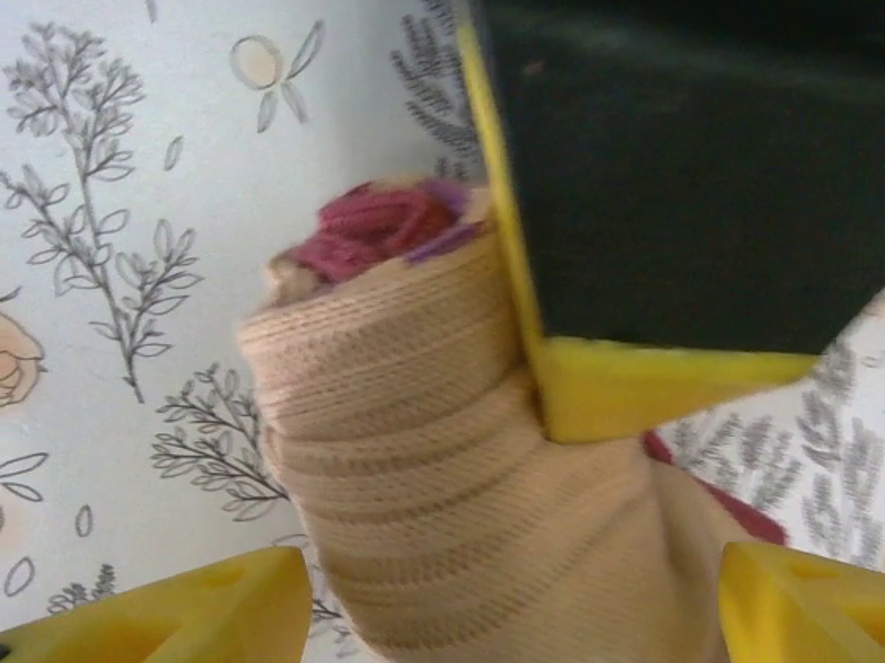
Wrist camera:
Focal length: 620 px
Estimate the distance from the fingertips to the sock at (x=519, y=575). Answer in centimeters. 0.8 centimetres.
